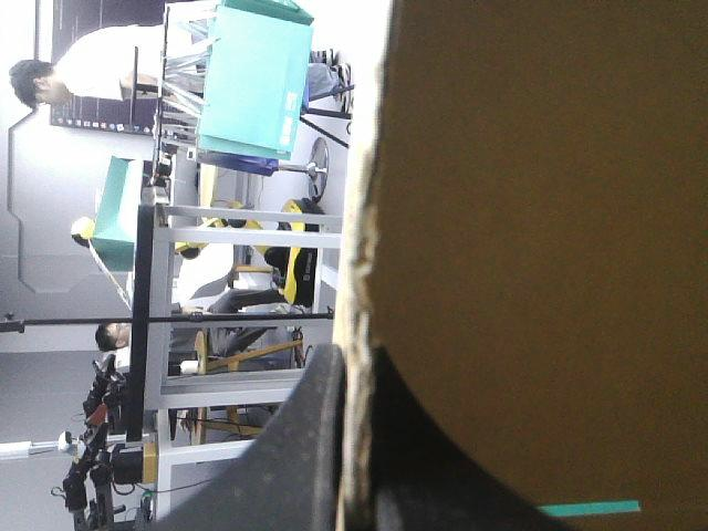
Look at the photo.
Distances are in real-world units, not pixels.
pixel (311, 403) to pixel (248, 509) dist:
2.9 centimeters
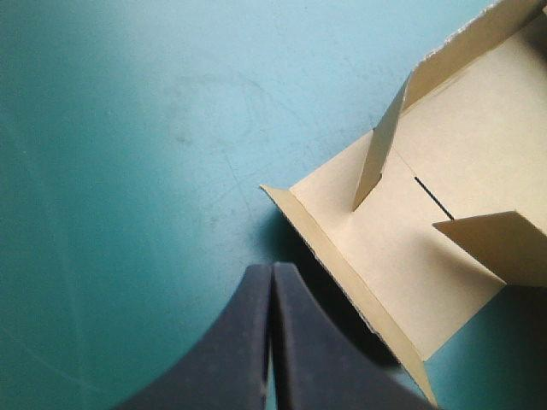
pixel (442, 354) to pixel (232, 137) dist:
24.6 centimeters
